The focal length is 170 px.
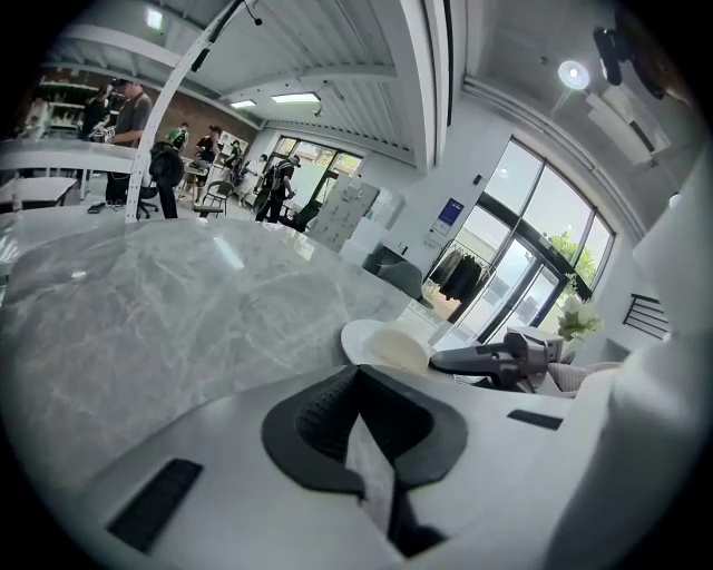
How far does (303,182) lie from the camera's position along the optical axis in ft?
12.535

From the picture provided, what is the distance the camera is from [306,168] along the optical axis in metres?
3.737

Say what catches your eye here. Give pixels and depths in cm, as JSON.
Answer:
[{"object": "plate", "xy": [362, 338], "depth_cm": 21.3}]

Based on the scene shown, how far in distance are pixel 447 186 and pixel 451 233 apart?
0.883 m

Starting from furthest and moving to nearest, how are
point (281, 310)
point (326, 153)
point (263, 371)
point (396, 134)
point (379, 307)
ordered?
point (326, 153) → point (396, 134) → point (379, 307) → point (281, 310) → point (263, 371)

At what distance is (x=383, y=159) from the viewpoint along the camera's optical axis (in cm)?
292.3

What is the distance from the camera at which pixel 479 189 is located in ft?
7.964

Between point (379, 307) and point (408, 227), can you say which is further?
point (408, 227)

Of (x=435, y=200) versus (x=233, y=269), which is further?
(x=435, y=200)

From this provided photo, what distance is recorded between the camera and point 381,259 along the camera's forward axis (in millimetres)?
3089

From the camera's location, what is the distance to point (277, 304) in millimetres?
193

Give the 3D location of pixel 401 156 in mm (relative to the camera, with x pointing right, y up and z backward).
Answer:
(877, 2502, -2751)

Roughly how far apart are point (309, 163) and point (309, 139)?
0.657 m

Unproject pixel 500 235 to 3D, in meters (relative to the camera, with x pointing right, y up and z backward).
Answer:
(2.787, 0.965, -2.611)

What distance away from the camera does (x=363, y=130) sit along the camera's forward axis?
106.00 inches

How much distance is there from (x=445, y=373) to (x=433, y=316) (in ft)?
1.218

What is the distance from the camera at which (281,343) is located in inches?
5.81

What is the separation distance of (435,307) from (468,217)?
1.902 m
